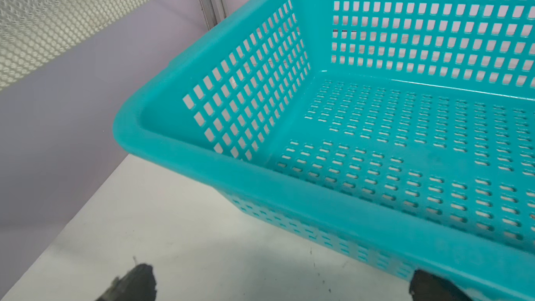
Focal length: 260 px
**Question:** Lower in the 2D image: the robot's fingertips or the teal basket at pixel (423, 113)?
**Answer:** The robot's fingertips.

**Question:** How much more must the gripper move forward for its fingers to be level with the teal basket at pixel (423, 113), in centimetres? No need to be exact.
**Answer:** 17 centimetres.

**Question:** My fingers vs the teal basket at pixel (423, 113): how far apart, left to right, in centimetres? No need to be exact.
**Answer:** 13 centimetres to the right.

